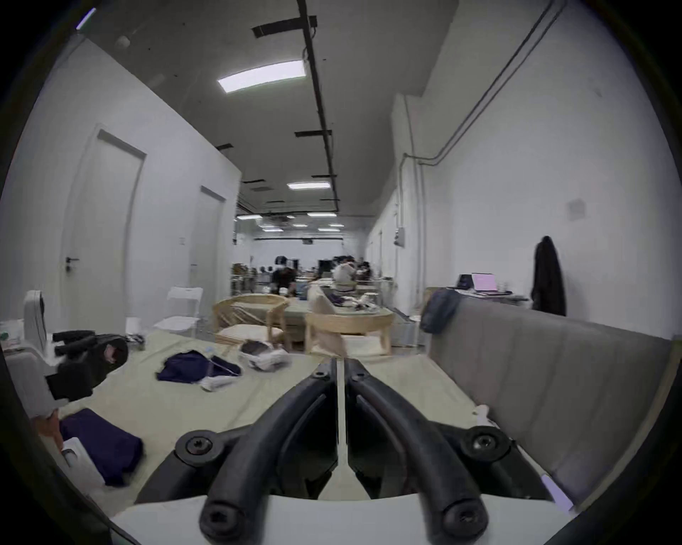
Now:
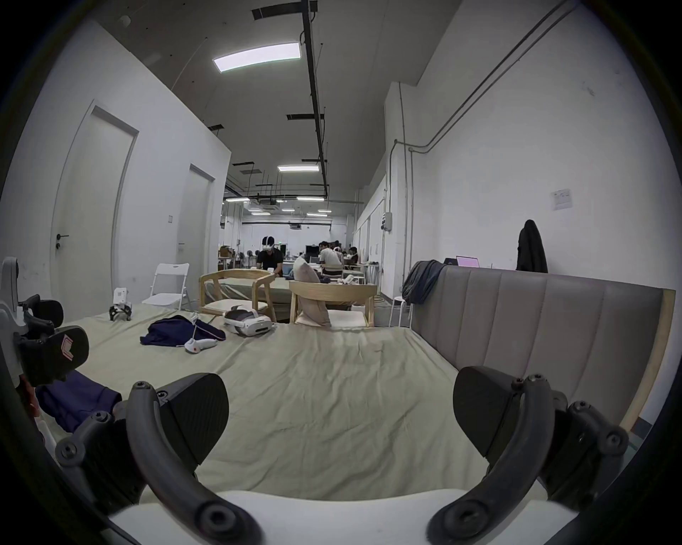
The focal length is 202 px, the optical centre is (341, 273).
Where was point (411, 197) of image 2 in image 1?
[422, 211]
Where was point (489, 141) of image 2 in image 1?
[499, 151]
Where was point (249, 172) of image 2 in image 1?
[260, 190]
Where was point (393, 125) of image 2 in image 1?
[400, 138]
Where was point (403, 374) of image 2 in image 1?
[421, 411]
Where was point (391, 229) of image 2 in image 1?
[404, 244]
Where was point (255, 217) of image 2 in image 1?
[267, 233]
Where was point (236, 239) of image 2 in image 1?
[248, 255]
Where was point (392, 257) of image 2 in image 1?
[406, 273]
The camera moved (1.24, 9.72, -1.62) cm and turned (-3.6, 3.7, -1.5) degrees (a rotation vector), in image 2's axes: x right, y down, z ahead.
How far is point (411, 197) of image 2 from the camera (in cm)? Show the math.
In image 1: (422, 211)
Lens distortion: too large to triangulate
Depth ≈ 359.7 cm
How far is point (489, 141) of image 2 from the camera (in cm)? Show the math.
In image 1: (499, 151)
Lens distortion: too large to triangulate
Depth ≈ 164.2 cm
